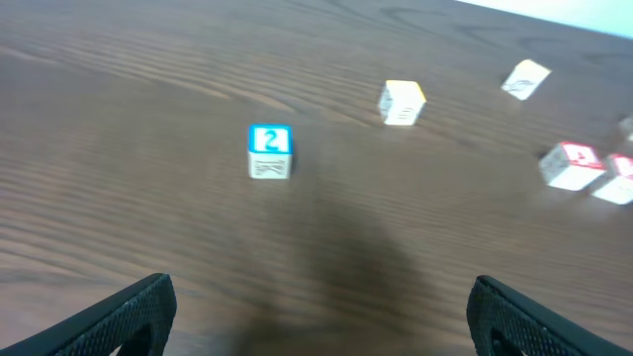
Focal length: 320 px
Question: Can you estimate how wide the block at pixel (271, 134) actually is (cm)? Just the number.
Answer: 3.1

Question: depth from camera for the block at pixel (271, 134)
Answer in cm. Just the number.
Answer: 24.0

